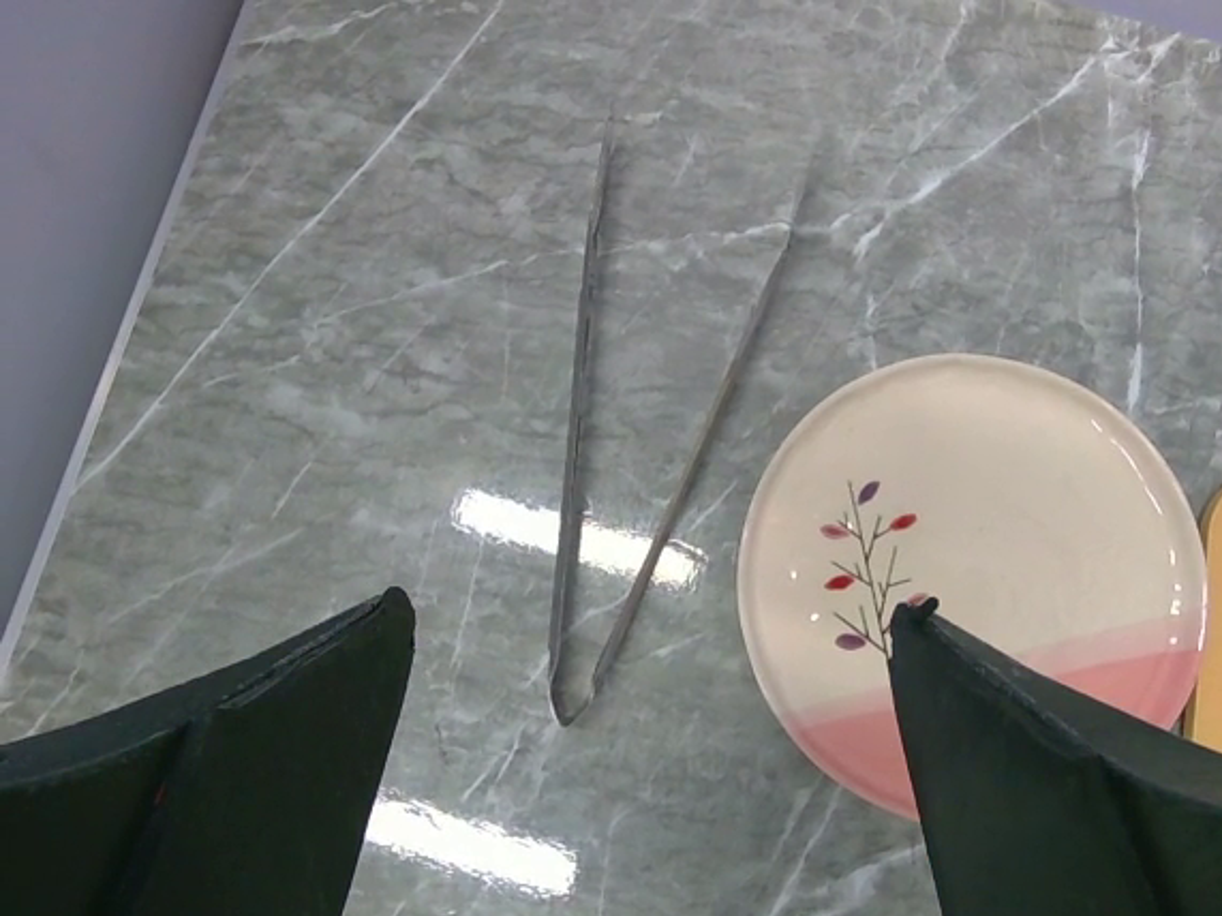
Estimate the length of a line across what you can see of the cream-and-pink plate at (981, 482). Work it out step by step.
Actual size ≈ 20.7 cm
Edges: (747, 646), (1181, 492)
Size in the image = √((1181 - 747)² + (646 - 492)²) = 461 px
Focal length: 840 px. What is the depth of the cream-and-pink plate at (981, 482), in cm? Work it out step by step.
Distance from the camera = focal length · actual size / size in the image = 840 · 20.7 / 461 = 37.7 cm
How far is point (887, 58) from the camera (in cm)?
41.3
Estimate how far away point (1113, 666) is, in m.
0.369
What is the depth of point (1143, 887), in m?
0.067
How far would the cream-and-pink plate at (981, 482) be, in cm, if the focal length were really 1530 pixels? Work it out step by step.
Distance from the camera = focal length · actual size / size in the image = 1530 · 20.7 / 461 = 68.7 cm
